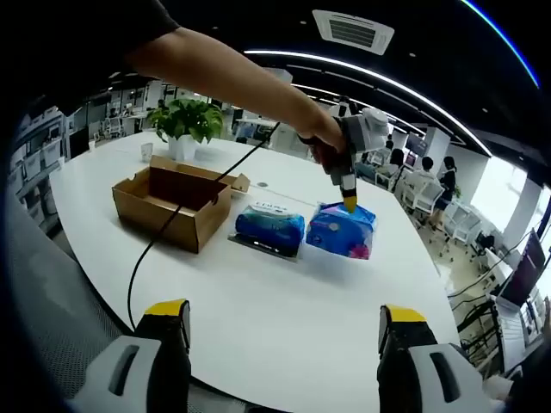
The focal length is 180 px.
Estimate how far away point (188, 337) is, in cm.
7.6
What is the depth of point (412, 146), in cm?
272.2
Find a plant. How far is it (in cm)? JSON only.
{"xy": [195, 118], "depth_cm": 62.4}
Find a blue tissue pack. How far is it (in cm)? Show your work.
Location: (337, 231)
Edges: (336, 253), (345, 207)
Apparent size = √((345 - 336)² + (253 - 207)²) = 47 px
Physical size ≈ 9.1 cm
Depth = focal length × physical size / apparent size = 180 × 9.1 / 47 = 34.9 cm
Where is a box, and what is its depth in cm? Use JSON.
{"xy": [164, 194], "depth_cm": 44.8}
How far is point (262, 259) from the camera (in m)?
0.36
